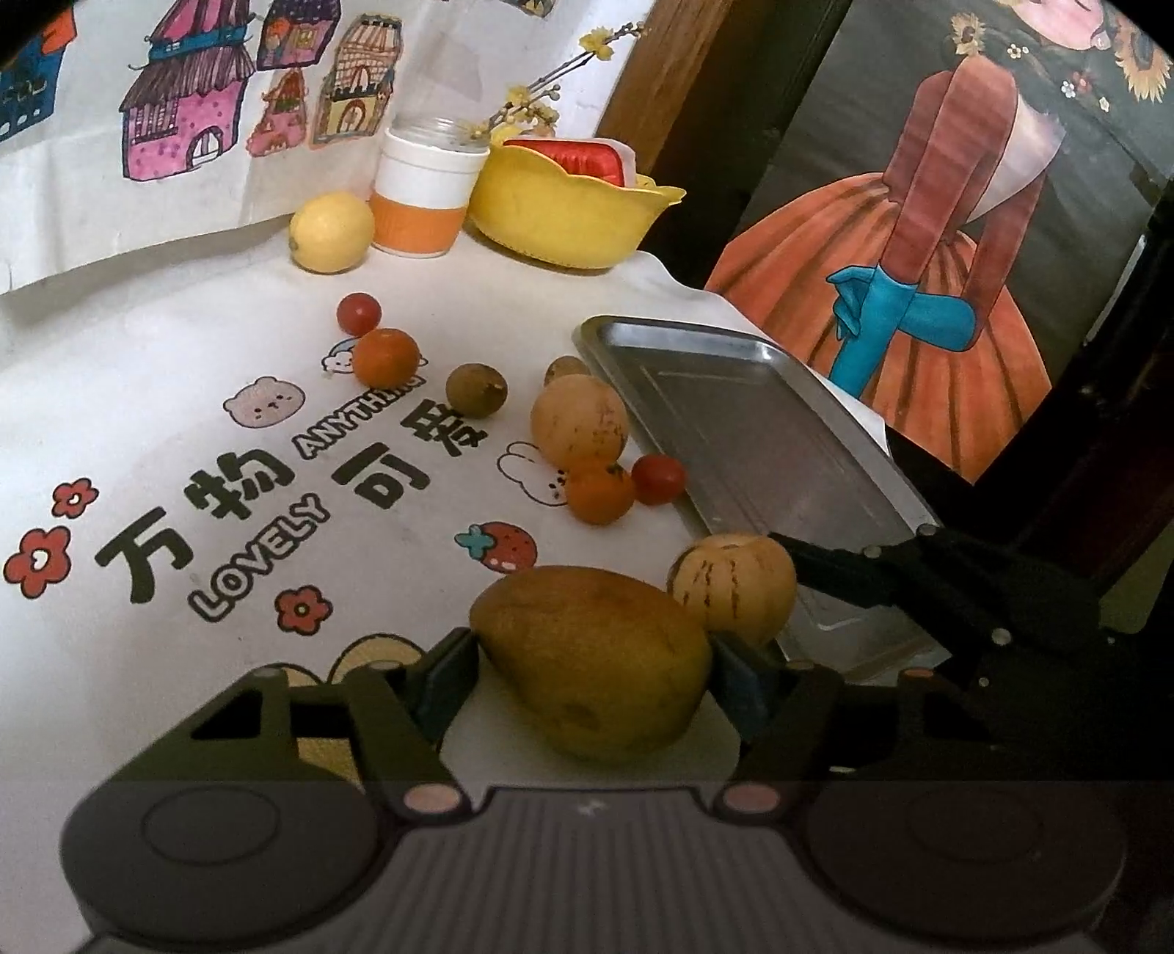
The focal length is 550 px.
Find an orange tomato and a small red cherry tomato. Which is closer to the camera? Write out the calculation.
Orange tomato: pixel (601, 494), depth ≈ 22.1 cm
Small red cherry tomato: pixel (658, 475), depth ≈ 24.4 cm
Depths: 22.1 < 24.4
Closer to the camera: orange tomato
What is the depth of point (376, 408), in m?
0.232
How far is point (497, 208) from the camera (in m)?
0.396
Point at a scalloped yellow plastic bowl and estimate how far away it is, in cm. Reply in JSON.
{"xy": [552, 216], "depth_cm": 39.1}
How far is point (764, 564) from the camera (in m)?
0.179
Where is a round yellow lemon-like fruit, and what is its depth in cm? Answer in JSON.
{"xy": [332, 230], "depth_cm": 27.8}
